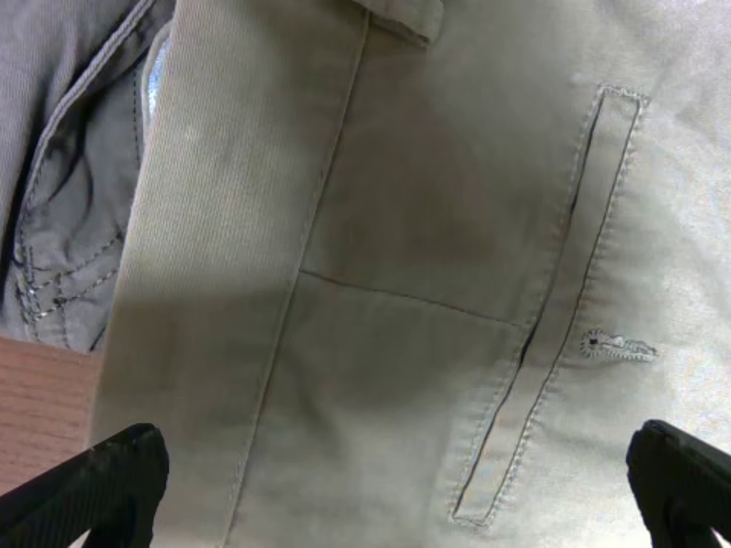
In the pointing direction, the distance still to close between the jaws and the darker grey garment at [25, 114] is 4.8 centimeters.
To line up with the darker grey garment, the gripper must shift left.
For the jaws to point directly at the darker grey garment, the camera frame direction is up.
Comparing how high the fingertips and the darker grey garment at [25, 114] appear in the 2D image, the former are lower.
